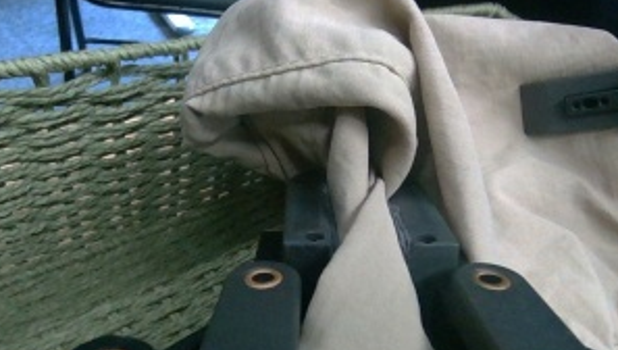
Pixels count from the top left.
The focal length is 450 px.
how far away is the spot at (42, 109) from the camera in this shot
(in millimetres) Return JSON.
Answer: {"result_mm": 175}
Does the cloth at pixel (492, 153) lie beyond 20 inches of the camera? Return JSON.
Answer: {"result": false}
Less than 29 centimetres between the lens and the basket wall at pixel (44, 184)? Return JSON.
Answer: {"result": true}
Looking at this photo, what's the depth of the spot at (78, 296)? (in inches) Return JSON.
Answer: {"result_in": 8.7}
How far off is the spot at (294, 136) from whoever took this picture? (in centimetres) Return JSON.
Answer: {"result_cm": 11.0}
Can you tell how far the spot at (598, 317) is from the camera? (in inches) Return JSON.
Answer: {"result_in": 5.0}
